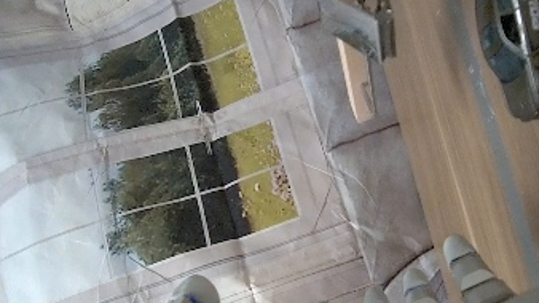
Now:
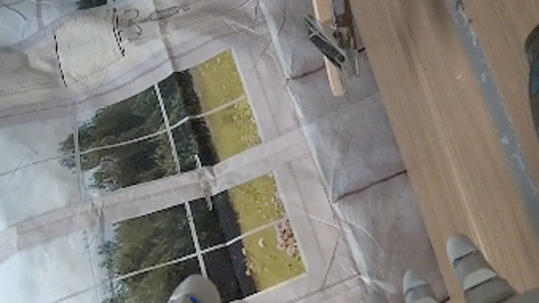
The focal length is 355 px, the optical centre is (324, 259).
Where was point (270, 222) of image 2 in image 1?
[266, 168]
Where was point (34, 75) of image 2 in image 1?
[40, 17]
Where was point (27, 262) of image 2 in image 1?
[36, 195]
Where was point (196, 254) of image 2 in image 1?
[195, 195]
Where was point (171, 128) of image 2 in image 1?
[174, 74]
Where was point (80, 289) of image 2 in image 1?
[86, 222]
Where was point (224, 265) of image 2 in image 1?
[221, 207]
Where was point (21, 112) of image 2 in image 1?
[29, 53]
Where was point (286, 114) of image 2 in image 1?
[285, 63]
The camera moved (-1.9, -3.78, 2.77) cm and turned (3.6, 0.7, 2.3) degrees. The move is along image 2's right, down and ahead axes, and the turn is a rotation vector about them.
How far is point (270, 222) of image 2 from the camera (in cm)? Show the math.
In image 1: (266, 168)
Lens distortion: small, but non-square pixels can throw off triangulation
Depth by eye ~ 47.8 cm
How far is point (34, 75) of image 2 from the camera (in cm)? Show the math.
In image 1: (40, 17)
Lens distortion: small, but non-square pixels can throw off triangulation
Depth by eye ~ 56.8 cm
